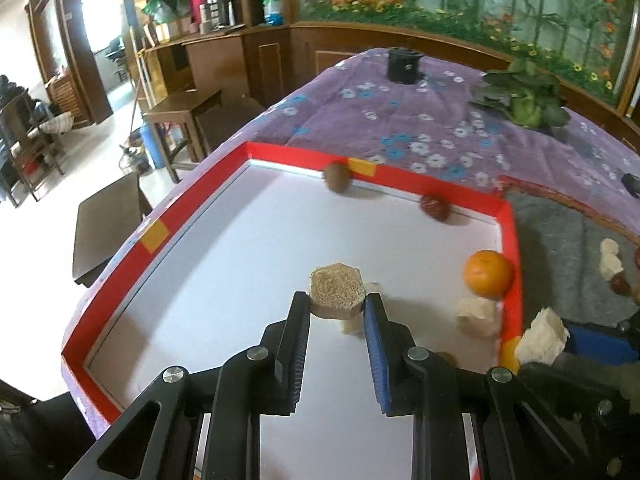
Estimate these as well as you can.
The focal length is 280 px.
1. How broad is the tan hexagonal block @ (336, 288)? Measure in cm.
2.4
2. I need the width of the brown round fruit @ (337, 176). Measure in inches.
1.0
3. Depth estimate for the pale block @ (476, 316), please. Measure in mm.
140
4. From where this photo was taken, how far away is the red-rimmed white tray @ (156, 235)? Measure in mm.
185
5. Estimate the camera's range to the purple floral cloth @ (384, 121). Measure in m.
0.343
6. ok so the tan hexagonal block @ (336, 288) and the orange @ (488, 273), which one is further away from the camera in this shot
orange
